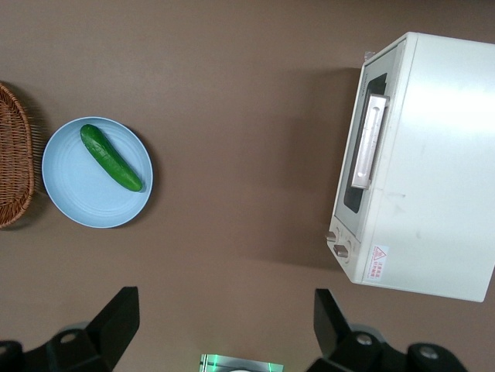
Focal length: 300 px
The sideways direction that takes the gripper away from the handle located at (369, 142) is left.
For it to be horizontally centred in the picture, the oven located at (441, 163) would have to travel to the left.
